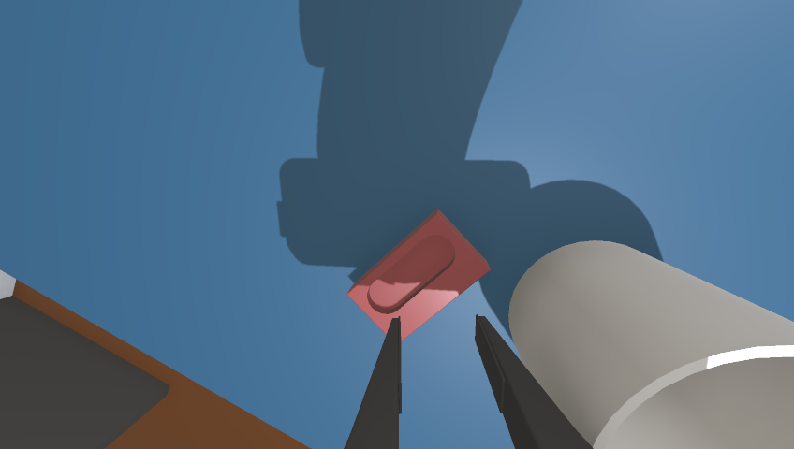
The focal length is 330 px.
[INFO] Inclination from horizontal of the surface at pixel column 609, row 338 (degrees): 90
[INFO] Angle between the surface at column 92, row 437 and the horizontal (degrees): 90
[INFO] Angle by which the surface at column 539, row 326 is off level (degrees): 90
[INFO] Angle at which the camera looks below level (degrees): 77
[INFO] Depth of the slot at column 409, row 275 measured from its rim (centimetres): 0.6
